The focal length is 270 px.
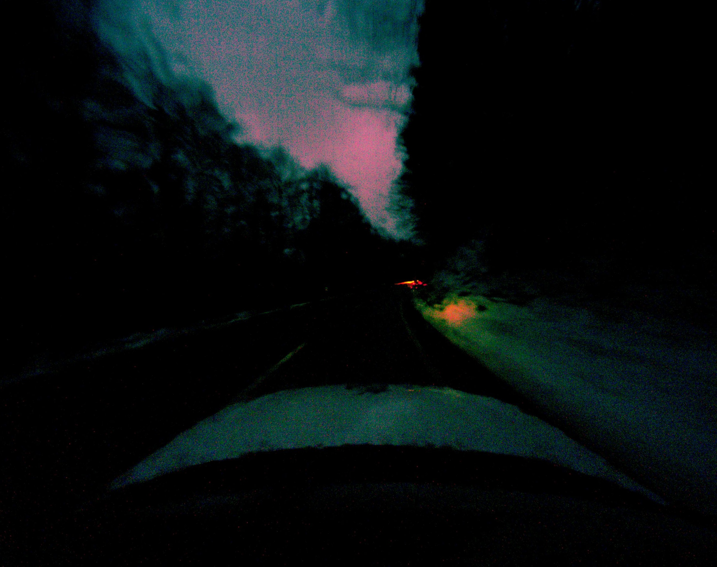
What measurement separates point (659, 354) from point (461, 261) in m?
8.98

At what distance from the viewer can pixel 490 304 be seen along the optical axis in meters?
9.65

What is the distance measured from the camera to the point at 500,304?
9.43 metres

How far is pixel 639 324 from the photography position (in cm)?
498

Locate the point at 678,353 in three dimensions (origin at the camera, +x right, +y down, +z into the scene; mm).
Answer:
(4415, 987, 3757)

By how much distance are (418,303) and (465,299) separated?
630cm

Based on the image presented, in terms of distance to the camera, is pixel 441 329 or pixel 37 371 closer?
pixel 37 371

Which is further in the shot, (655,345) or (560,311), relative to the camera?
(560,311)

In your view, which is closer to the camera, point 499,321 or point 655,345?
point 655,345

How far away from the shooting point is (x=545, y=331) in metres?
6.14

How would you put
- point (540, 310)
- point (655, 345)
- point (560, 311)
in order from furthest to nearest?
point (540, 310) → point (560, 311) → point (655, 345)

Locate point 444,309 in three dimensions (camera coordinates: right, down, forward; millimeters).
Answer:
(3190, 1059, 10505)

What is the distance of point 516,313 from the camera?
27.3 ft

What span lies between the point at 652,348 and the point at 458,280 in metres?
7.53

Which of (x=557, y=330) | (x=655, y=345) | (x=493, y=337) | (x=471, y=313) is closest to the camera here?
(x=655, y=345)

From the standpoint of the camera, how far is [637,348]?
13.6 feet

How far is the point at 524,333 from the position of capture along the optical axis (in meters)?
6.28

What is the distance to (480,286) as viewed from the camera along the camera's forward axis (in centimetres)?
962

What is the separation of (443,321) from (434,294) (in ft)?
11.9

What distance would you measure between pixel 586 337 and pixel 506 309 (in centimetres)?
390

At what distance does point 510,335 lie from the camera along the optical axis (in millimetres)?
6457

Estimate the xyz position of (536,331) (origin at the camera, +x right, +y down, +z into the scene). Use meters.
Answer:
(4.02, 1.14, 6.23)

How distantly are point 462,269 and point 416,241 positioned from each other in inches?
813
